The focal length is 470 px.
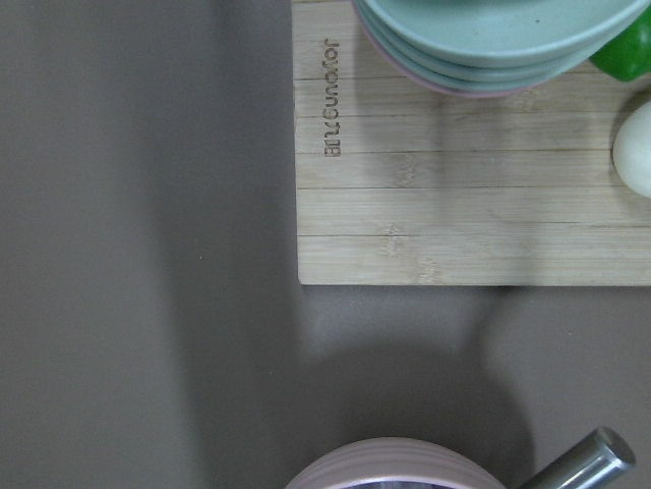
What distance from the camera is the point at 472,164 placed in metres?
0.29

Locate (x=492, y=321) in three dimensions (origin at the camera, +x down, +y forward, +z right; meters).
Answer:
(0.054, 0.324, 0.114)

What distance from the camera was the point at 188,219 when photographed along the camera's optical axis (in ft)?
1.07

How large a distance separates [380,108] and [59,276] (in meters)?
0.26

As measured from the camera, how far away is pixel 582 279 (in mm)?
303

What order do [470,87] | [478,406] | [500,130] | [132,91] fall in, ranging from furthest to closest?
1. [478,406]
2. [132,91]
3. [500,130]
4. [470,87]

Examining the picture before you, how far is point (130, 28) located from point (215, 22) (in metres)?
0.06

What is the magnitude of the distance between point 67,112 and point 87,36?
0.171 feet

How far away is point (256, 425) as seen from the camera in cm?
34.9

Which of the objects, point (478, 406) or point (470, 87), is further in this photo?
point (478, 406)

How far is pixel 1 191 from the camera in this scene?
0.33 meters

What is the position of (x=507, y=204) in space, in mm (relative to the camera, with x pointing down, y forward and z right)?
(-24, 298, 114)

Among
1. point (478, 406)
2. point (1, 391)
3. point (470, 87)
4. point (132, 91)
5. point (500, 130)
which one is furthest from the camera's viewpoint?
point (1, 391)

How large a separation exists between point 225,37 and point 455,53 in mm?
178

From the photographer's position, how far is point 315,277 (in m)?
0.31

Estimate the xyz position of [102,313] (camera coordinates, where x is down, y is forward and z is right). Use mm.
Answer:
(51, 343, -164)

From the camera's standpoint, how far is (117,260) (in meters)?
0.34

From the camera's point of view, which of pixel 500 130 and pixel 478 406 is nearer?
pixel 500 130

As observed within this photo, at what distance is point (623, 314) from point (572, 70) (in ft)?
0.54

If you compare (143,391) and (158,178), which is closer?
(158,178)

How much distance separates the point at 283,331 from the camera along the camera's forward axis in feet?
1.10

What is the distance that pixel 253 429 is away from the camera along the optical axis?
1.147ft

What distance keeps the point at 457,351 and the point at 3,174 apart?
1.125 ft
